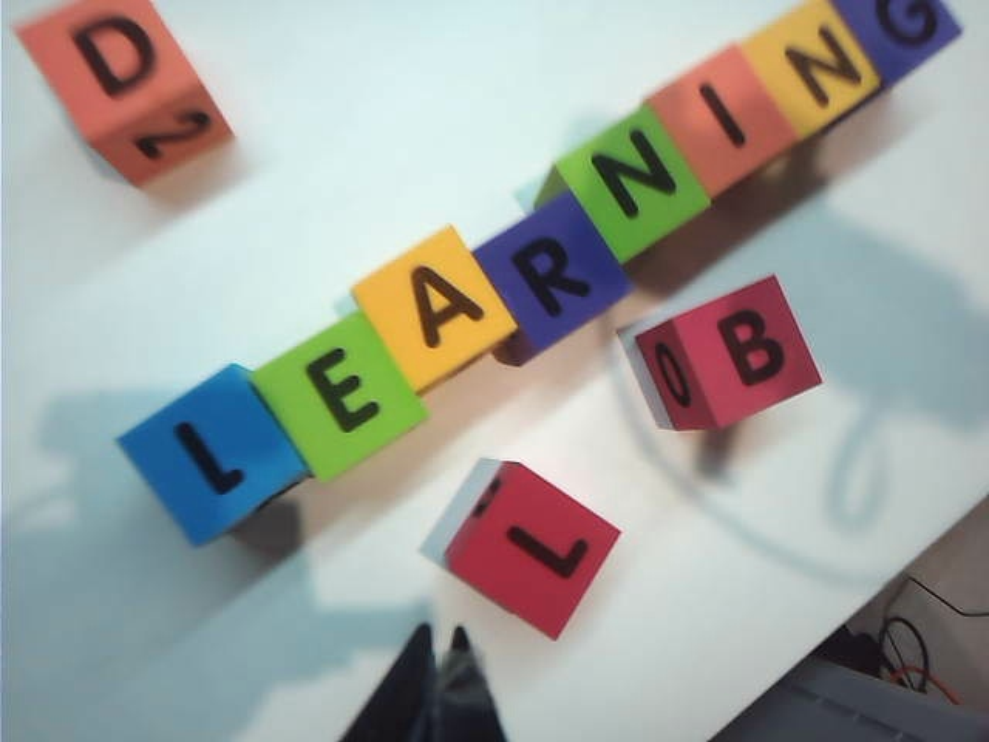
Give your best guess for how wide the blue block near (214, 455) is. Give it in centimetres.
around 5.0 cm
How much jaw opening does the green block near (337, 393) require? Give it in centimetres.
around 4.8 cm
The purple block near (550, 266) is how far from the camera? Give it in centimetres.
around 28.8 cm
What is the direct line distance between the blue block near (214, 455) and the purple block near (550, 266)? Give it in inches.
around 5.9 in
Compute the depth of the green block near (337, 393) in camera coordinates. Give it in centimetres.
around 27.2 cm
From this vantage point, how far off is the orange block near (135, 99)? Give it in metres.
around 0.271 m
